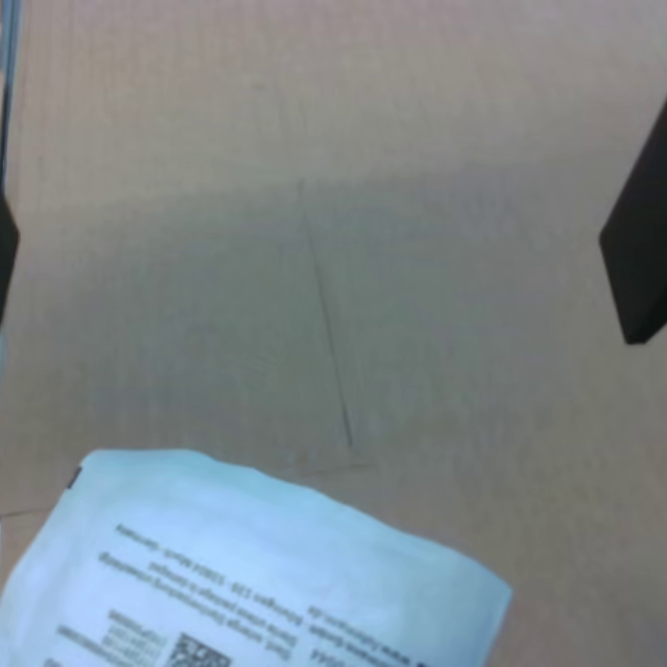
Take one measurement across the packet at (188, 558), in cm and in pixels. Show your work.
True size ≈ 6.9 cm
Opposite edges: (20, 558), (471, 558)
Size in the image = 471 - 20 = 451 px
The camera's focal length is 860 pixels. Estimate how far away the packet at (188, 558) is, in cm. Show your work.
Depth = focal length × true size / size in the image = 860 × 6.9 / 451 = 13.2 cm
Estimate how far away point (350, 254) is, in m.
0.206
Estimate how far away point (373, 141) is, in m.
0.229
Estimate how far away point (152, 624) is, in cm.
12.5
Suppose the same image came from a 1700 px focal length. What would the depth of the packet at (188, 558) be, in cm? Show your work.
Depth = focal length × true size / size in the image = 1700 × 6.9 / 451 = 26.0 cm
